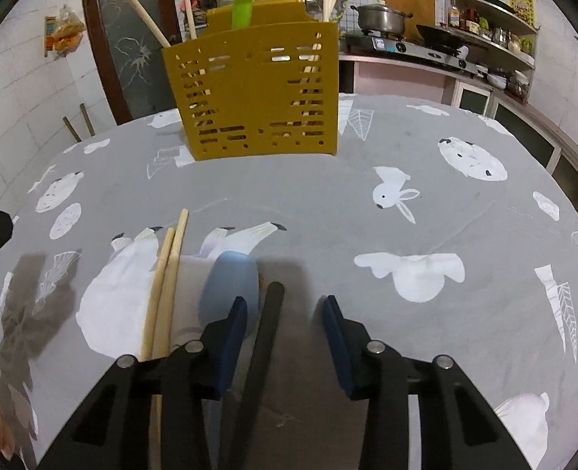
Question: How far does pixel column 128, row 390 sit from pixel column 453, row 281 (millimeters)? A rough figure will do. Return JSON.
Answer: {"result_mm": 173}

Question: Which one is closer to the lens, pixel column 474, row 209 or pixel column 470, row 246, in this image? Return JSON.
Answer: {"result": "pixel column 470, row 246"}

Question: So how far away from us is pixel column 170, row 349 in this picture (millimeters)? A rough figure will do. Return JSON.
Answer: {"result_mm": 109}

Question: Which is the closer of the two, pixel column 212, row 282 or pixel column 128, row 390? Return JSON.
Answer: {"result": "pixel column 128, row 390"}

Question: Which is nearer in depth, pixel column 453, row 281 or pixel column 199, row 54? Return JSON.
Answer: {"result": "pixel column 453, row 281"}

